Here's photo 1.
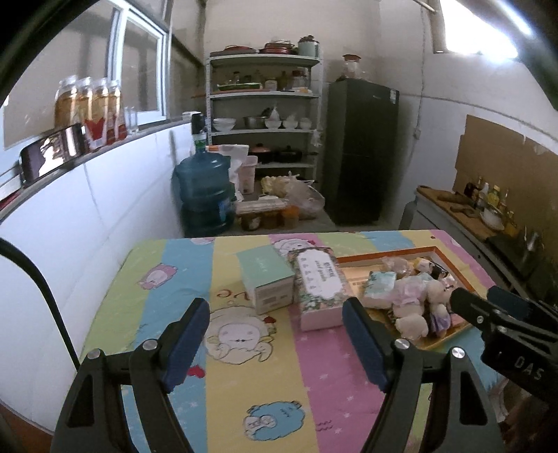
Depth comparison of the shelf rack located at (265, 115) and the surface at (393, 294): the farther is the shelf rack located at (265, 115).
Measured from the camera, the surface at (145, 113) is 664 millimeters away.
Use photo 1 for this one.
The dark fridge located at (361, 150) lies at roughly 1708 millimeters from the camera.
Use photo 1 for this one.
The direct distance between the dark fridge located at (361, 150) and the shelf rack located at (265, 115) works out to 947 millimeters.
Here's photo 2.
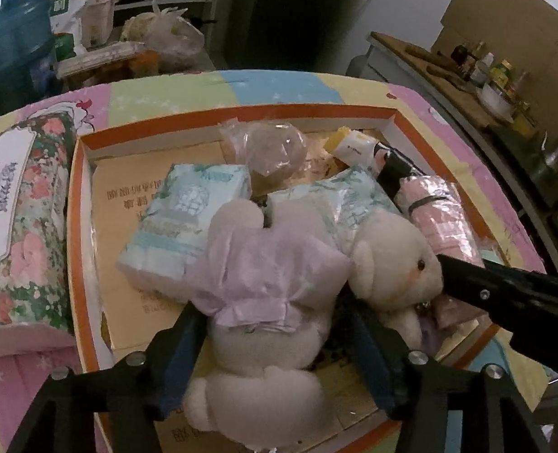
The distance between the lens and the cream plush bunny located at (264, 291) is 96 millimeters.
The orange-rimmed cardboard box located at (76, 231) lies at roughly 122 millimeters from the camera.
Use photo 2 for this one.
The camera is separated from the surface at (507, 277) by 95 millimeters.
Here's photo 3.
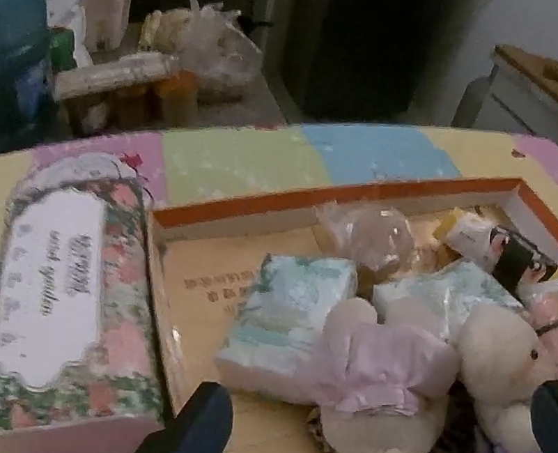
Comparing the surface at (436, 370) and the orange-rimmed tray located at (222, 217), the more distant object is the orange-rimmed tray located at (222, 217).
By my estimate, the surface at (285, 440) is 186 millimeters from the camera.
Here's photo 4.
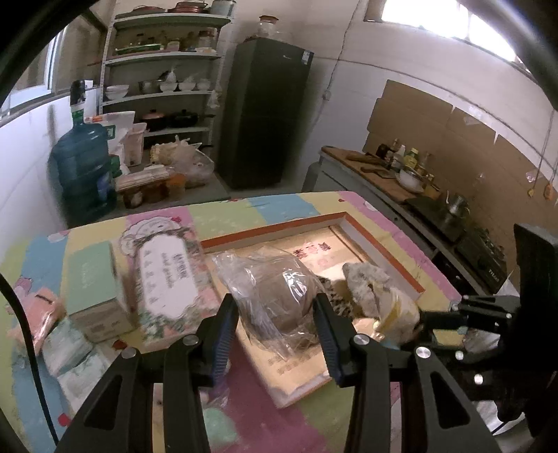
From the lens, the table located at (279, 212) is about 425 millimeters away.
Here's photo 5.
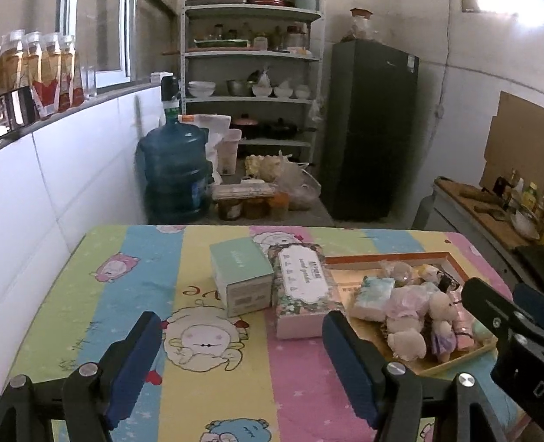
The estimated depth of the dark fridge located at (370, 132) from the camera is 1827 millimeters.
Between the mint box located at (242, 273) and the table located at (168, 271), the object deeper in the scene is the table.
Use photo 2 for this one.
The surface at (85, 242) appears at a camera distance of 131 millimeters.
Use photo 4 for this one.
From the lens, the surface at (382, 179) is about 986 millimeters away.
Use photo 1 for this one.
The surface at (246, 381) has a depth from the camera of 236 millimeters.
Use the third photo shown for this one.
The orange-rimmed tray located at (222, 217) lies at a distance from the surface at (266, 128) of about 149 millimeters.
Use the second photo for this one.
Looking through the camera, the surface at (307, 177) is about 210 millimeters away.
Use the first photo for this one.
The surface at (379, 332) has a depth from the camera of 81 millimeters.
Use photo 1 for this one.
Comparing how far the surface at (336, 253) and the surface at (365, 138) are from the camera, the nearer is the surface at (336, 253).
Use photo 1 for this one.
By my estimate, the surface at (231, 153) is 1209 millimeters from the camera.
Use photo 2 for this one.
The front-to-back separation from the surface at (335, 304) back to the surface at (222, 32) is 1499 millimeters.
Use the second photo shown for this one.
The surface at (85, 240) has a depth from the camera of 131 millimeters.
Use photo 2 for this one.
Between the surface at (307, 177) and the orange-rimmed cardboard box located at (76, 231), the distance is 163 millimeters.
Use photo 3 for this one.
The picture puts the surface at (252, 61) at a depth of 939 millimeters.
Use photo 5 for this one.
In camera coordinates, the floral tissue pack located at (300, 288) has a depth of 325 millimeters.
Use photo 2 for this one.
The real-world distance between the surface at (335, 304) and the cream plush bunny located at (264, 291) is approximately 36 millimeters.
